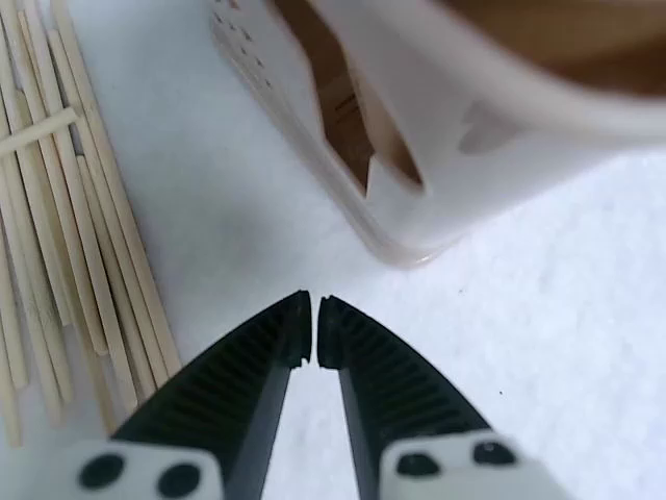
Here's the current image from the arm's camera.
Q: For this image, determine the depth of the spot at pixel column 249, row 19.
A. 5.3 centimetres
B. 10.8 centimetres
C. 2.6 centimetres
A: B
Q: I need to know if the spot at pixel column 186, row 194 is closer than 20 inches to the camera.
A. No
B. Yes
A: B
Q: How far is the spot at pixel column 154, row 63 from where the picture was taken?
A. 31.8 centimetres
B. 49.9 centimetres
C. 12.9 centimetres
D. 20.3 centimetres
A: D
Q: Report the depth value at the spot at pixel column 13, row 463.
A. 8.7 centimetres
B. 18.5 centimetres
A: B
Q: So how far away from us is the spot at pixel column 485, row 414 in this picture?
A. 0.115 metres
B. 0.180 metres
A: B
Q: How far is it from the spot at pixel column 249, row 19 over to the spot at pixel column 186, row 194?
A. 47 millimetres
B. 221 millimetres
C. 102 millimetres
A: C
